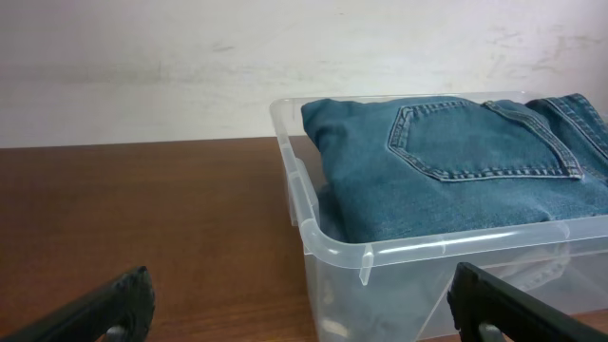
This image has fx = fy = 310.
the jeans at (x=456, y=171) distance along gripper axis (cm) = 18.1
the jeans at (x=456, y=171) left or right of hand = right
sideways offset of the container at (x=313, y=233) from fingertips (cm) = right by 0.6
TCP approach offset of the container at (x=313, y=233) (cm) = 7.2
